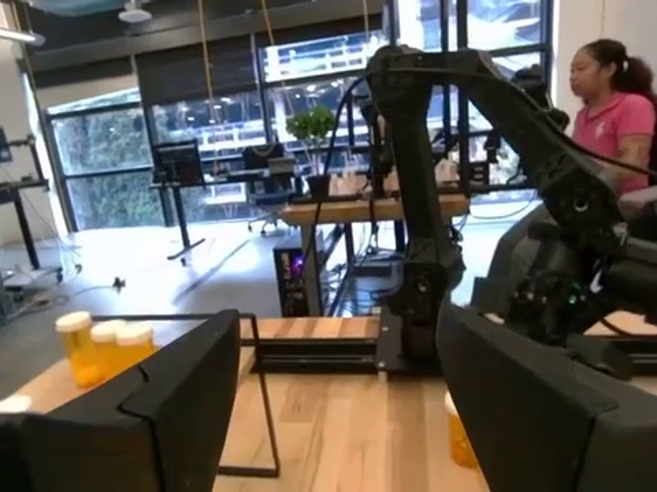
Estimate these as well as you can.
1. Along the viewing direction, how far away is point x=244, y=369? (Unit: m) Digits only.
0.384
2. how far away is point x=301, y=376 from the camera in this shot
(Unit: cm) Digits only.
62.7
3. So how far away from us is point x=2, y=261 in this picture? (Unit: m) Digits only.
3.791
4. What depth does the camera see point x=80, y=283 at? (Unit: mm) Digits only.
3697
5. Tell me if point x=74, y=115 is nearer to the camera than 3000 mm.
nope
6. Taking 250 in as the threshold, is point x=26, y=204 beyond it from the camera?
nope
